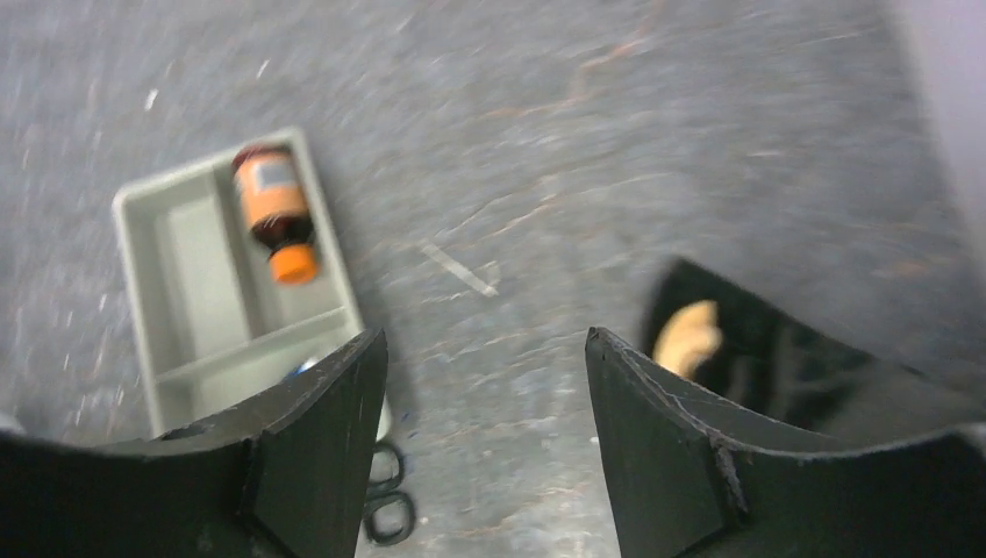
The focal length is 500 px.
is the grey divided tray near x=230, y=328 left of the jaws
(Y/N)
Y

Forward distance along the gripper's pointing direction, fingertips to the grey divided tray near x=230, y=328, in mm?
roughly 123 millimetres

